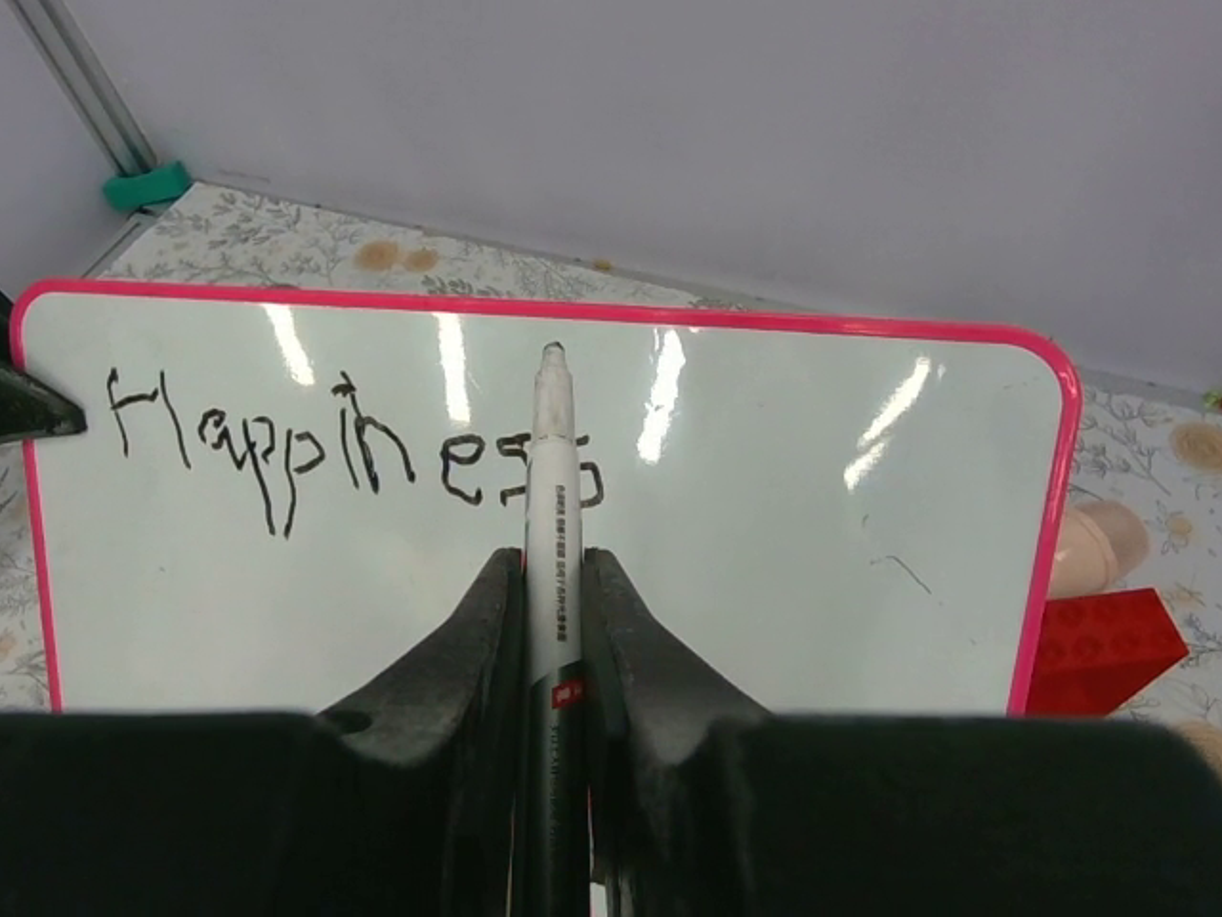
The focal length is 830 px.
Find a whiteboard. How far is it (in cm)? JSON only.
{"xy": [821, 457], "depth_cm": 28.6}
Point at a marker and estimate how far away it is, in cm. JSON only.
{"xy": [552, 801], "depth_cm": 9.9}
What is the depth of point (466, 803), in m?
0.062
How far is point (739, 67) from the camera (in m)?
0.501
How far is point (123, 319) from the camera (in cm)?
34.2
